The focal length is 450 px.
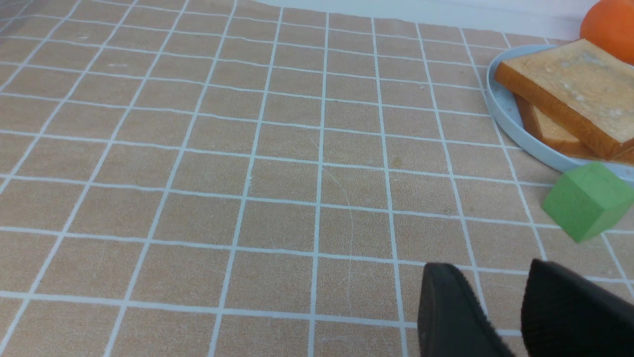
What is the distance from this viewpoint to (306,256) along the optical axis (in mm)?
260

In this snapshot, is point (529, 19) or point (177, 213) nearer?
point (177, 213)

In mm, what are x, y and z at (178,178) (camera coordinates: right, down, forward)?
(-91, -4, 290)

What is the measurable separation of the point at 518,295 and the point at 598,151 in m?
0.145

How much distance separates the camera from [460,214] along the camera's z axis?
0.973ft

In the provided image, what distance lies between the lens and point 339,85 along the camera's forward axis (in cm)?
38.4

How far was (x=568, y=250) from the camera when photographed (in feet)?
0.936

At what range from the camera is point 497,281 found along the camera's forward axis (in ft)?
0.862

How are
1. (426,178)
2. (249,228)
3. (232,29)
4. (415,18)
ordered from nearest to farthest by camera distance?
(249,228)
(426,178)
(232,29)
(415,18)

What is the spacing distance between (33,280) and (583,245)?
323mm

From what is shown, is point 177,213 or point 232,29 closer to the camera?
point 177,213

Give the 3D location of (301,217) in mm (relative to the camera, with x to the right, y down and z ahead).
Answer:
(-11, 21, 279)

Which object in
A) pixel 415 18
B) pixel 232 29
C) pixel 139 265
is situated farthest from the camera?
pixel 415 18

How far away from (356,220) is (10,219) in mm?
201

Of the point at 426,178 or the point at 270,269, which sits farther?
the point at 426,178

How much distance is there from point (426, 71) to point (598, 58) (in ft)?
0.483

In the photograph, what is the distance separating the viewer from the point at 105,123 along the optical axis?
318mm

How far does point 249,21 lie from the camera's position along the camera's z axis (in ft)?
1.452

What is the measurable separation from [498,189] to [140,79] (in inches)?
11.22

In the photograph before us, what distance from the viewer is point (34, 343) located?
0.209m

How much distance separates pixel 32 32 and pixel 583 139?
0.456 metres

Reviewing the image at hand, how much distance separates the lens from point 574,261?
280 mm

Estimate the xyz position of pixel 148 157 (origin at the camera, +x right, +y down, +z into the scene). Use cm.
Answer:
(-11.5, -1.8, 30.0)
